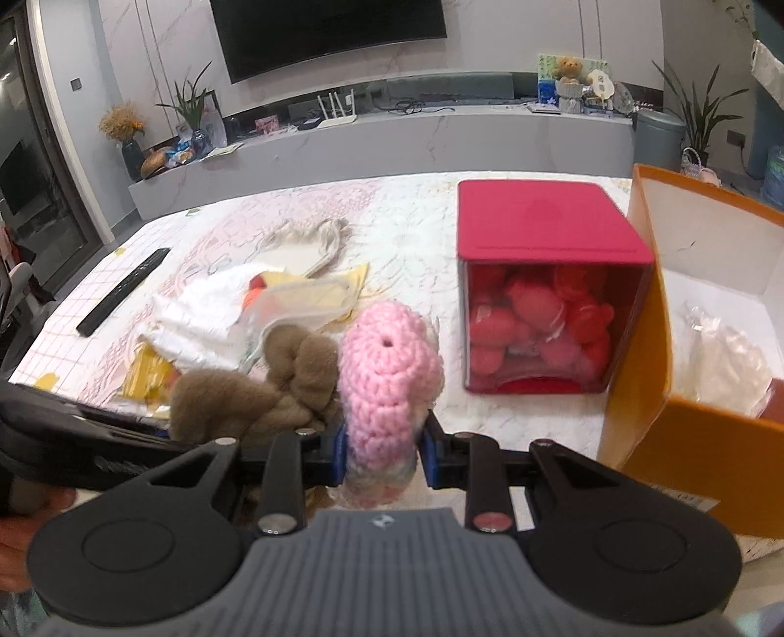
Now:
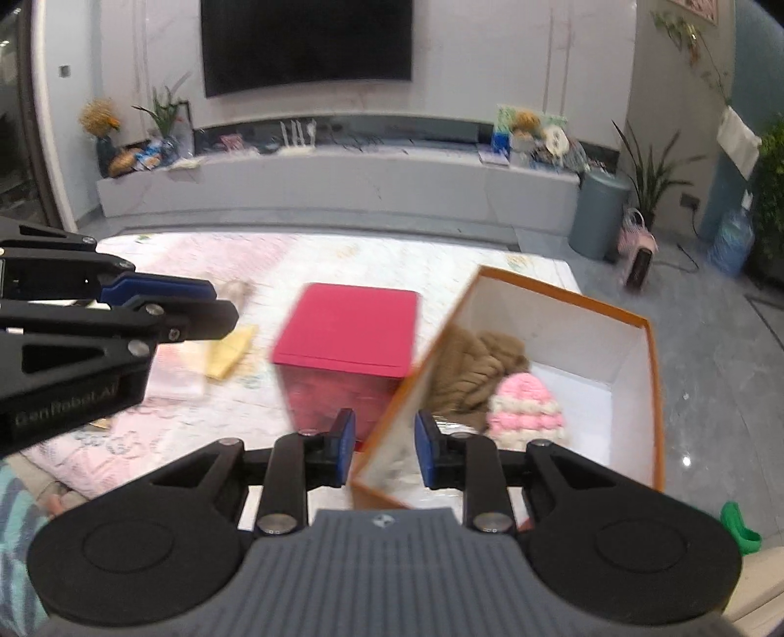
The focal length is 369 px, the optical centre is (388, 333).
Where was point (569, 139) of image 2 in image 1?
[613, 82]
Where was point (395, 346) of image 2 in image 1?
[617, 231]
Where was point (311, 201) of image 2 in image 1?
[362, 170]
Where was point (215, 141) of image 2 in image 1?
[248, 128]
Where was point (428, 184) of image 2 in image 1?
[483, 139]
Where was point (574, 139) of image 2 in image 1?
[617, 82]
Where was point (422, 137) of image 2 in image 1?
[466, 94]
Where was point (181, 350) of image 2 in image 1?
[272, 305]
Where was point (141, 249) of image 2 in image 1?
[193, 221]
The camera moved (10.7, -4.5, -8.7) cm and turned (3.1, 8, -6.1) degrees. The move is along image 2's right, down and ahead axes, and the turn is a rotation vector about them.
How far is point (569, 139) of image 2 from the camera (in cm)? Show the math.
Same point in image 1: (613, 82)
Lens distortion: too large to triangulate
Depth by eye ≈ 147.8 cm
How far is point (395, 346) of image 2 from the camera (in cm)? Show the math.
Same point in image 1: (617, 231)
Lens distortion: too large to triangulate
Depth by eye ≈ 28.5 cm
